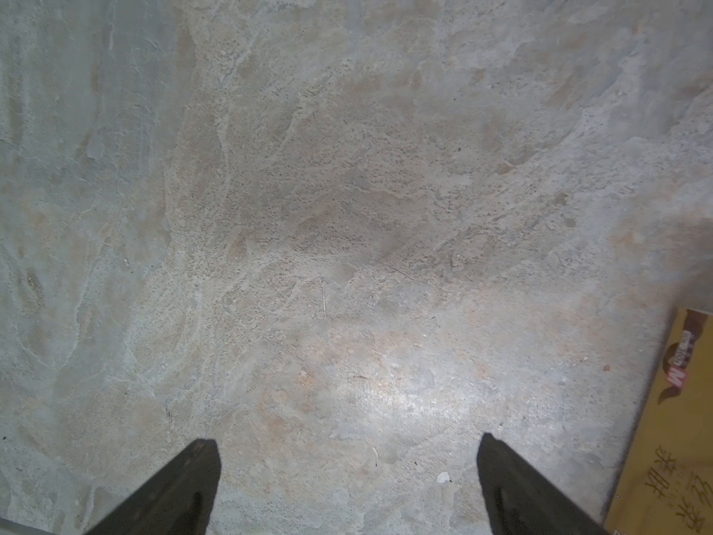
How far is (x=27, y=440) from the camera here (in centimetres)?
25.5

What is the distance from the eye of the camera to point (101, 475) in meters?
0.24

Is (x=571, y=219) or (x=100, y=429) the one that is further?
(x=100, y=429)

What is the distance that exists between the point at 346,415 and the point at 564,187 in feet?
0.60

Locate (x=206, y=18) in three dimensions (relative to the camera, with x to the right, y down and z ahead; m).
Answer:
(-0.094, -0.145, 0.189)

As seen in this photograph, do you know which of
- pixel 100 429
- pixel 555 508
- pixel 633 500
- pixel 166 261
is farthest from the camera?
pixel 100 429

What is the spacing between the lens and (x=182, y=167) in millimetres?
203

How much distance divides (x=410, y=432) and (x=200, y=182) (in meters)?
0.21

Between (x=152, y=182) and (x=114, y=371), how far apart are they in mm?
143

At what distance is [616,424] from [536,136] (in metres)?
0.16

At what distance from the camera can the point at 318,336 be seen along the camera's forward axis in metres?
0.20

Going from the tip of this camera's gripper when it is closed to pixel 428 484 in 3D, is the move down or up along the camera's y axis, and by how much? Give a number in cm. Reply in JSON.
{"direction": "down", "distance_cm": 8.1}

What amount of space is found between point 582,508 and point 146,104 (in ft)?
1.21

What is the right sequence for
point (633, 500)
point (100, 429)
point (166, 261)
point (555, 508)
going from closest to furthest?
point (555, 508)
point (633, 500)
point (166, 261)
point (100, 429)

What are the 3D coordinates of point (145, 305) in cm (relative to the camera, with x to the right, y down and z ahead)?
(-15.6, 2.7, 21.9)

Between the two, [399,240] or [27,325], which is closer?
[399,240]

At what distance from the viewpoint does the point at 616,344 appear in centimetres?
16.6

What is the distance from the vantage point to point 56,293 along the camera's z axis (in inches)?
9.16

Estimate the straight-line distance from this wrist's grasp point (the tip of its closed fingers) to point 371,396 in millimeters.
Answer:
105

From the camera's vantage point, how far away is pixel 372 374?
19.3 centimetres

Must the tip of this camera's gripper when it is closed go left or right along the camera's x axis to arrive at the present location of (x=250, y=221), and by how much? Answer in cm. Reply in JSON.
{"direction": "left", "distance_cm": 6.9}

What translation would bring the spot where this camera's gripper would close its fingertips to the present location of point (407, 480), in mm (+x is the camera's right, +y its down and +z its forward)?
(36, 80, 102)

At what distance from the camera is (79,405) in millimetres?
240

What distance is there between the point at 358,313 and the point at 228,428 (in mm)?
130

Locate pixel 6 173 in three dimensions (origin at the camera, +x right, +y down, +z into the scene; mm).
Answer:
(-272, -69, 230)

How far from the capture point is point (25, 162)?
0.23 metres

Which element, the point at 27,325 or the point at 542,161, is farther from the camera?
the point at 27,325
